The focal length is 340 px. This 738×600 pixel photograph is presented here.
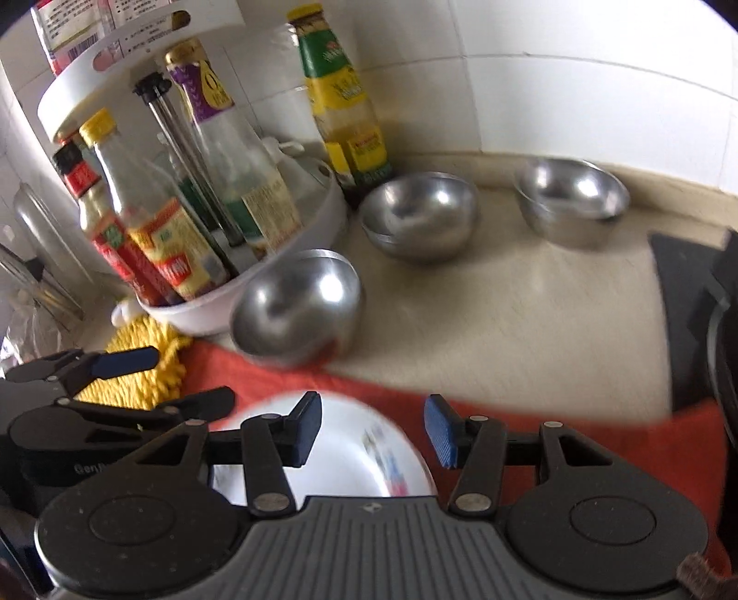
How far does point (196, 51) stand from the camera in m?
0.183

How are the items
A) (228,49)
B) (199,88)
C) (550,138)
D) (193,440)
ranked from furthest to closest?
(228,49) > (550,138) > (199,88) > (193,440)

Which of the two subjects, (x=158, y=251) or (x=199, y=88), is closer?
(x=199, y=88)

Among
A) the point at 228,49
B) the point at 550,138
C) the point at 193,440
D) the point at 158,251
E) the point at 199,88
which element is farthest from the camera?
the point at 228,49

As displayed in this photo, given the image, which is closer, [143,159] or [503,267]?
[143,159]

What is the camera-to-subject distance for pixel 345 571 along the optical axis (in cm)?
4.1

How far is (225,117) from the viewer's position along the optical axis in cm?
22.9

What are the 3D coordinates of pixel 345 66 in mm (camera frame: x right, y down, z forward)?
(-27, -268, 291)

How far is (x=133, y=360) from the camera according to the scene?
202mm

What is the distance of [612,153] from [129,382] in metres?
0.611

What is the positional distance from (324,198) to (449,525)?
0.359 metres

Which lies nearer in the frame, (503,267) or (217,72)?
(503,267)

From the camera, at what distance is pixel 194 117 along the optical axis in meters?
0.222

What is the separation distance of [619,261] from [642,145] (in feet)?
0.508

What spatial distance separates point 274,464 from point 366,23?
0.434 m

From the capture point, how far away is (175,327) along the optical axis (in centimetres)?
33.1

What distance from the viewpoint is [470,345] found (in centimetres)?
26.0

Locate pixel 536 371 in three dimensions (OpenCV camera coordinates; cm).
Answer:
(12.1, 3.8, 22.9)

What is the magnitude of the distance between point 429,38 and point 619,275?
0.317 metres

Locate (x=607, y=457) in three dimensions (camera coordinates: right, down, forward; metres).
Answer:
(0.057, 0.033, 0.063)

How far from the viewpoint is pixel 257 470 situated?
0.218ft

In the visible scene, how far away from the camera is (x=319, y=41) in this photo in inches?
10.55

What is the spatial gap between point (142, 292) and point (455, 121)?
1.343 feet
